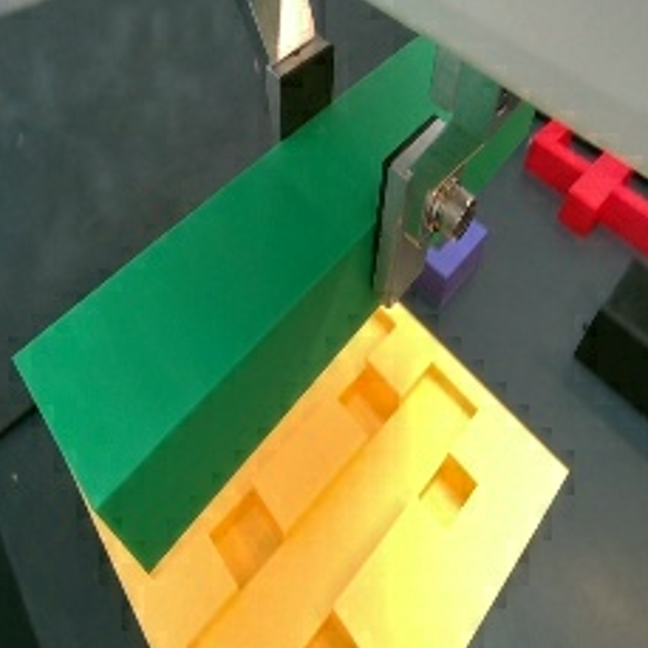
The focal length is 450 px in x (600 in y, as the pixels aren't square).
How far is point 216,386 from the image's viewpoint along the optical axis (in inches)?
3.84

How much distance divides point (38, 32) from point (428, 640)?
419 mm

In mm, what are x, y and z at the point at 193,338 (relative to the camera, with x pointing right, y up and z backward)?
(-30, -2, -102)

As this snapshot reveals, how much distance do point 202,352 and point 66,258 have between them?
0.313 meters

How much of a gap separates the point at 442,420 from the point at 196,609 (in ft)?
0.576

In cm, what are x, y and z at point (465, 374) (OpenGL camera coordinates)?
(9.8, -2.6, -31.0)

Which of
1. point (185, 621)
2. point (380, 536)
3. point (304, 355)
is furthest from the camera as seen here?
point (380, 536)

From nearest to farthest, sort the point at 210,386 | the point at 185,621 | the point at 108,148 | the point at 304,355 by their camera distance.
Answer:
1. the point at 210,386
2. the point at 304,355
3. the point at 185,621
4. the point at 108,148

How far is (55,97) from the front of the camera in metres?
0.346

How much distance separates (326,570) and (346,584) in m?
0.013

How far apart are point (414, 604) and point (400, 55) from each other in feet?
0.665

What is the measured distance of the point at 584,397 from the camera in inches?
14.42

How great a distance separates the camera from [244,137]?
1.420ft

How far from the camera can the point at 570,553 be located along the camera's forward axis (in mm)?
306

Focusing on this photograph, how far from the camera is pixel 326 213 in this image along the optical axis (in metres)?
0.119

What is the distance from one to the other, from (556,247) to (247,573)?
14.90 inches

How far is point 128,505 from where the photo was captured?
9.2 centimetres

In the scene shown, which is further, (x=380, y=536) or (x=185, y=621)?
(x=380, y=536)

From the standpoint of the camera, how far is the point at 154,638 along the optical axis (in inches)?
8.90

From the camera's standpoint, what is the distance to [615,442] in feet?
1.139

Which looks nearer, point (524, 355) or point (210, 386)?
point (210, 386)

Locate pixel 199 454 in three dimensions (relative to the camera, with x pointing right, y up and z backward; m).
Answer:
(-0.030, -0.023, -0.105)

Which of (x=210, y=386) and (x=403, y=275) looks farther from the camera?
(x=403, y=275)
